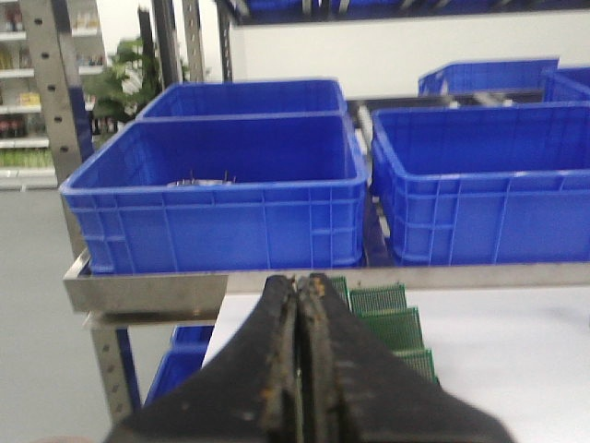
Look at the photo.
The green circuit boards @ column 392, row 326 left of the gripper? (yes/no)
No.
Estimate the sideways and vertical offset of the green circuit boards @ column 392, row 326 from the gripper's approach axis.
Right by 0.099 m / down by 0.198 m.
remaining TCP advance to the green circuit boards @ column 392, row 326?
0.277 m.
